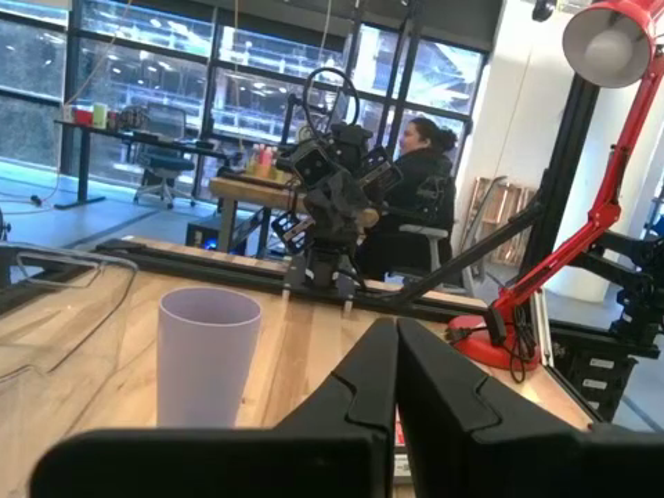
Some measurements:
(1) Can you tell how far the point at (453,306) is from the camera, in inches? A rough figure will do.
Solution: about 32in
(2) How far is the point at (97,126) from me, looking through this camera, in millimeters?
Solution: about 3994mm
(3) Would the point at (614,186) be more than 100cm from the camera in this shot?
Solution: no
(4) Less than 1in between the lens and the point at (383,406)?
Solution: no
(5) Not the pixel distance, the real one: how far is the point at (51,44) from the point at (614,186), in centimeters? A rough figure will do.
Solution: about 519cm
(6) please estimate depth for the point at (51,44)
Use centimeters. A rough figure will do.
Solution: about 442cm
